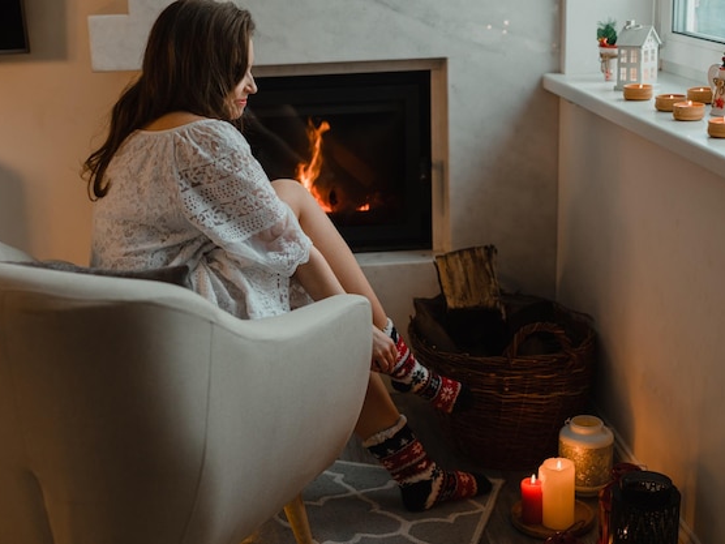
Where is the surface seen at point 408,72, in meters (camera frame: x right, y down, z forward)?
(0.13, -0.54, 3.04)

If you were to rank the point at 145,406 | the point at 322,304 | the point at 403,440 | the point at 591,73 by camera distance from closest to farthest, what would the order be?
the point at 145,406 → the point at 322,304 → the point at 403,440 → the point at 591,73

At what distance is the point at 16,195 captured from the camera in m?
3.08

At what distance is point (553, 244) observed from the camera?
308 centimetres

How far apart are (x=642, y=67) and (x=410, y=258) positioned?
0.85 m

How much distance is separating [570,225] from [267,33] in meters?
0.94

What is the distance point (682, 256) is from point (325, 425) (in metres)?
0.79

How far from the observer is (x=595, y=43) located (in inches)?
114

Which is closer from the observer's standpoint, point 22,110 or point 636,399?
point 636,399

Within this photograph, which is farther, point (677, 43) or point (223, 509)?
point (677, 43)

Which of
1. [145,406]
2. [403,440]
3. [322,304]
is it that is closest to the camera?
[145,406]

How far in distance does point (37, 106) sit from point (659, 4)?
1.68m

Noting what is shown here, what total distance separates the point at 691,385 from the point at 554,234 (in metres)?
1.00

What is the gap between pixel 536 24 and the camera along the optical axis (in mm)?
2918

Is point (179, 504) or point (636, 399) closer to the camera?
point (179, 504)

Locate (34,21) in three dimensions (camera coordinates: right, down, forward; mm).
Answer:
(-875, -668, 2971)

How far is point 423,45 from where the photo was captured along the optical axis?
2901mm

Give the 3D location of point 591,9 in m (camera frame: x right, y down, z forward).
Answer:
(0.59, -0.68, 2.88)

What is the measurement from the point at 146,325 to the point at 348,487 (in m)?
1.26

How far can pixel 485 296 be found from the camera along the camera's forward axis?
9.19 feet

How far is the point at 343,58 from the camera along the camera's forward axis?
290 cm

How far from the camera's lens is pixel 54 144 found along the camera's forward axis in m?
3.05

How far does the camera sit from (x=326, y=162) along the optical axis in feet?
10.3
